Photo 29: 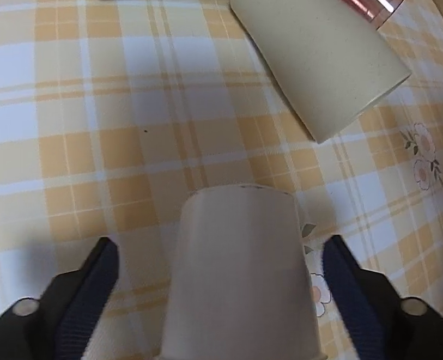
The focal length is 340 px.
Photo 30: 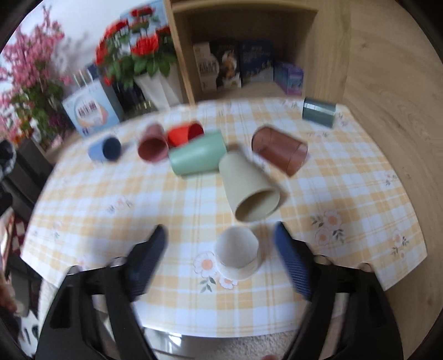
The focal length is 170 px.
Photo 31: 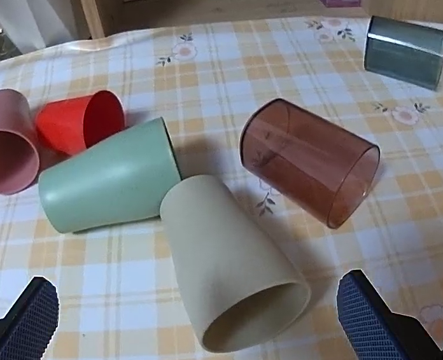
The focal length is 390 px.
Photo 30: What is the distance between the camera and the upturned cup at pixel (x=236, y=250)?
Somewhere near 17.2 cm.
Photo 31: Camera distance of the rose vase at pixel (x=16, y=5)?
That's 43.5 cm.
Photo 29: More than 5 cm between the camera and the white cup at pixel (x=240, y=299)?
yes
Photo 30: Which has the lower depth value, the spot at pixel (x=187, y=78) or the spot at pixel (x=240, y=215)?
It's the spot at pixel (x=240, y=215).
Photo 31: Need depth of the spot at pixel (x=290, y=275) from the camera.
The spot at pixel (x=290, y=275) sits about 20.9 cm away.
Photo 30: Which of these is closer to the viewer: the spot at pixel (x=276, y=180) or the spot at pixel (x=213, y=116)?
That would be the spot at pixel (x=276, y=180).
